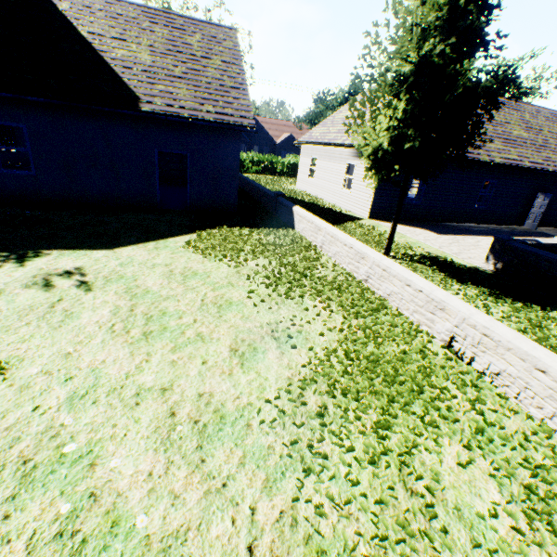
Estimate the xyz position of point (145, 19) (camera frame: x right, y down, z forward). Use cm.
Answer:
(-568, -1109, 1261)

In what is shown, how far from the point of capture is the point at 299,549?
2355 mm

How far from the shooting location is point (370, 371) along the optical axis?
4.38m

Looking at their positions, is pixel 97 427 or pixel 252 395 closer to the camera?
pixel 97 427

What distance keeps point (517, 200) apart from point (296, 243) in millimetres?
16750

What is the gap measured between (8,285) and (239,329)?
4.32 metres

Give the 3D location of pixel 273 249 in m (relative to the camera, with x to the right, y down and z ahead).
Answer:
(-0.15, -0.87, 8.88)

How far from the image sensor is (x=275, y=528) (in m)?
2.46

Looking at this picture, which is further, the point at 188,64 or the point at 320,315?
the point at 188,64

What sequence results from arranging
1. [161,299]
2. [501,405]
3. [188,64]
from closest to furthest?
[501,405] → [161,299] → [188,64]

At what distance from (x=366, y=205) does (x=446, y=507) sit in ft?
46.6

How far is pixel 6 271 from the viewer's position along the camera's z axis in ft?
19.3

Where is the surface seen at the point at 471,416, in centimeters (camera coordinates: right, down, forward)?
(248, 177, 382)

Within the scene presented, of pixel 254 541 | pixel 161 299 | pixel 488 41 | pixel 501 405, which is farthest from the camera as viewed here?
pixel 488 41

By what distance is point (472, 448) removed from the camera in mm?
3304

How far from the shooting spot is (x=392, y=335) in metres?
5.27

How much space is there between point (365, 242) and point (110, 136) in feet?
32.3

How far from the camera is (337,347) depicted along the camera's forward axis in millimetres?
4816

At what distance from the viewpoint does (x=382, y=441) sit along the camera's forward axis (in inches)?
131

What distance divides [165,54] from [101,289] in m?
11.3

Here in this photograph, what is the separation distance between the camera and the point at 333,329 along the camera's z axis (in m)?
5.32

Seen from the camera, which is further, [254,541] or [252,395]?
[252,395]

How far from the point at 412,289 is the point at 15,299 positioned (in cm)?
713
